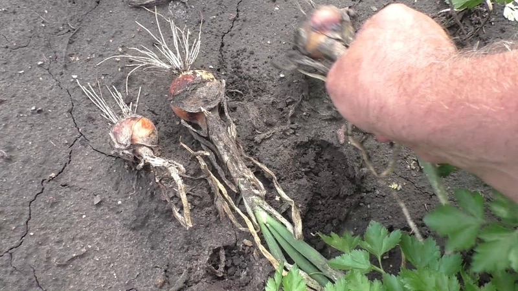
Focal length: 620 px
[request] Estimate the camera's range to the serrated green leaf at [458, 220]. (in inches)
[reply] 18.9
[request] Could you tell me whether the serrated green leaf at [458, 220] would fit into a gap 3 in wide? Reply YES or NO.
[reply] YES
